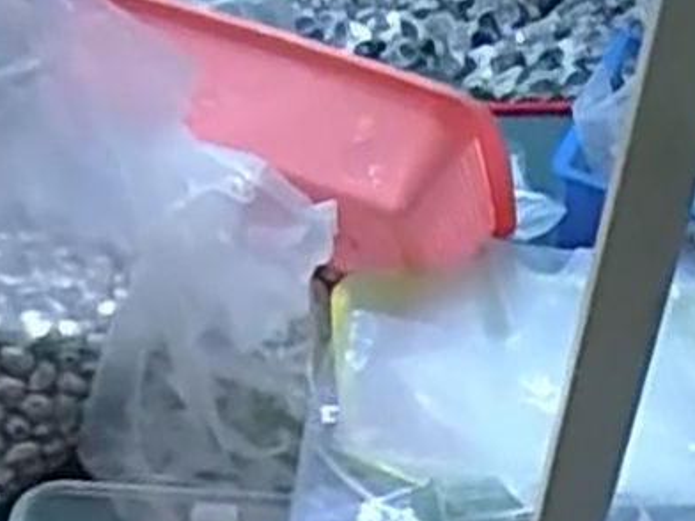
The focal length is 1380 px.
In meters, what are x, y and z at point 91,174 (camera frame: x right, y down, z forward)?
(-0.149, -0.050, 0.807)

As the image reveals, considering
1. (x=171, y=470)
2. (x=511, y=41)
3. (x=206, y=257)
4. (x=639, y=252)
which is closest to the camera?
(x=639, y=252)

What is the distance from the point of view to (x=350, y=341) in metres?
0.818

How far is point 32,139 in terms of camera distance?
0.777 metres

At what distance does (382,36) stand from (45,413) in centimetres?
66.1

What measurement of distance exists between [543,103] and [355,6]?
236 millimetres

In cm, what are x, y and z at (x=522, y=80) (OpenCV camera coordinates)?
(16.6, -17.1, 130.0)

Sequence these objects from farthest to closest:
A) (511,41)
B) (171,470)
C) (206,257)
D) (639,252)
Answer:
(511,41) > (171,470) > (206,257) > (639,252)

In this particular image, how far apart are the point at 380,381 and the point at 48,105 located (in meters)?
0.247

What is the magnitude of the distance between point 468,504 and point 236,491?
13.0cm

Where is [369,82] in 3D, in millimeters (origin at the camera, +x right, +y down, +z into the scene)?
(15, -122, 938)

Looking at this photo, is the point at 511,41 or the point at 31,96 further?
the point at 511,41

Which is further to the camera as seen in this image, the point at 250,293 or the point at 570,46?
the point at 570,46

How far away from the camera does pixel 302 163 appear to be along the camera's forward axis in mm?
1066

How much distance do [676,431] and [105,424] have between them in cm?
32.5

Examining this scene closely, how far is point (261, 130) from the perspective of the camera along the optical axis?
3.298 feet

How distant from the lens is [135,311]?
0.783 metres

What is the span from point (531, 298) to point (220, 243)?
0.252 meters

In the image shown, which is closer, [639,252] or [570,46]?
[639,252]

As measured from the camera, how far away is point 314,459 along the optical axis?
74.1 cm

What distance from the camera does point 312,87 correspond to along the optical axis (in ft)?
3.085

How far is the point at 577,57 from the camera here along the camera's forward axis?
134.6 centimetres

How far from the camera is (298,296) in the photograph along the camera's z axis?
2.447 feet
